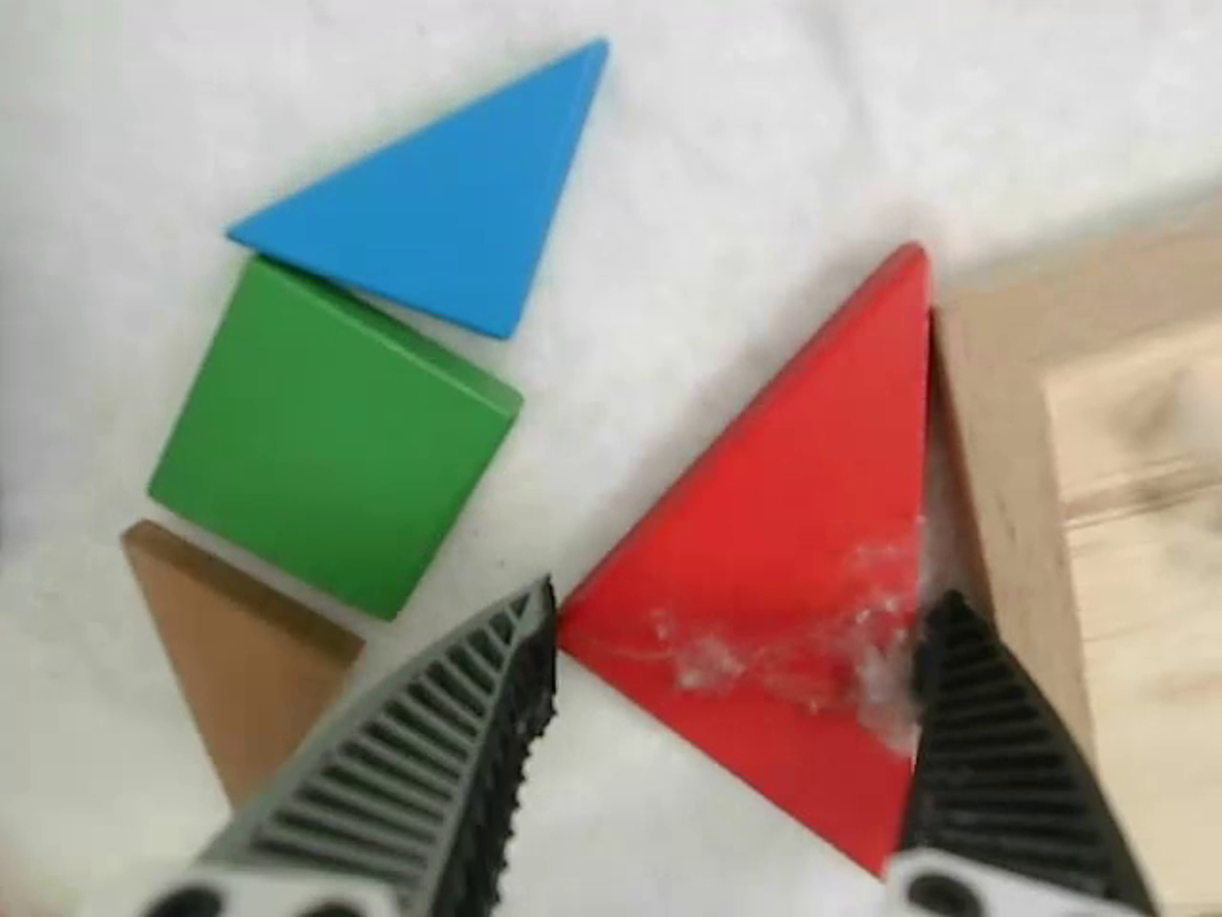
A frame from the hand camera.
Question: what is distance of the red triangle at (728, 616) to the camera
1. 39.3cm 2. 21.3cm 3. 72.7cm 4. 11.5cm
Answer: 4. 11.5cm

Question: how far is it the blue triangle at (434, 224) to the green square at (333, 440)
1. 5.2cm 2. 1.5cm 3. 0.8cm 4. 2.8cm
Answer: 4. 2.8cm

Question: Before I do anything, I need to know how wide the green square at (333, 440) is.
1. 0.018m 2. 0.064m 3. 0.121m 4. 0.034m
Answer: 4. 0.034m

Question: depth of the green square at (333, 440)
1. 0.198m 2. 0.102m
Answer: 2. 0.102m

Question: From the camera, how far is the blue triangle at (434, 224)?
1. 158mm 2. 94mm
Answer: 2. 94mm

